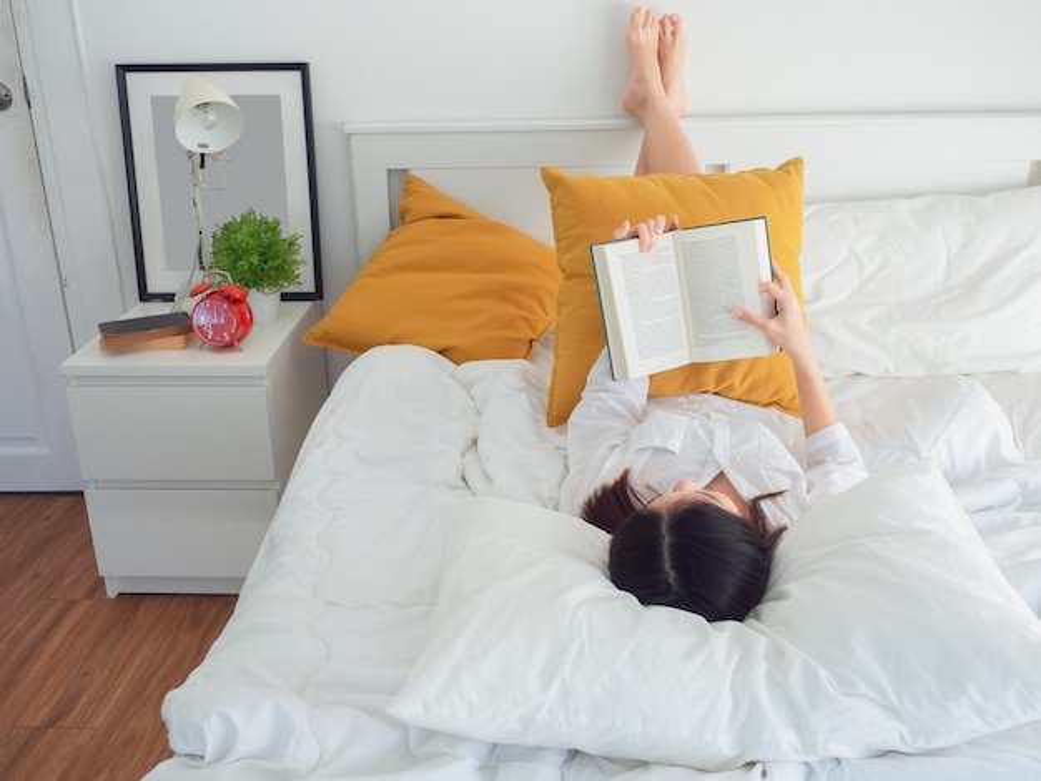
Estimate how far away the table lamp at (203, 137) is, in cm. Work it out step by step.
Edges: (238, 107), (200, 269)
Physical size ≈ 32.2 cm
Size in pixels = √((238 − 200)² + (269 − 107)²) = 166 px
Focal length ≈ 1010 px
Depth = focal length × physical size / size in pixels = 1010 × 32.2 / 166 = 195.9 cm
